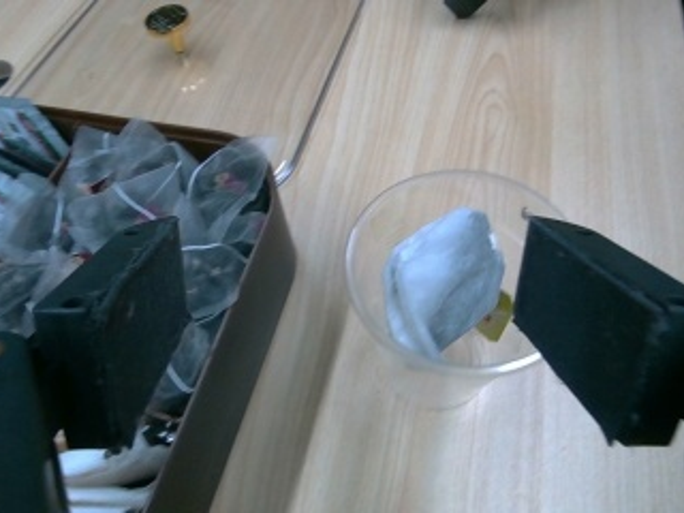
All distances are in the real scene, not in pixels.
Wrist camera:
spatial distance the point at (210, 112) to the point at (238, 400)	20.7 cm
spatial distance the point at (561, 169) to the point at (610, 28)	13.8 cm
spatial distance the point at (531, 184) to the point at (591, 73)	10.5 cm
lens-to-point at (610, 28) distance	32.8 cm
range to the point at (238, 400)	19.9 cm
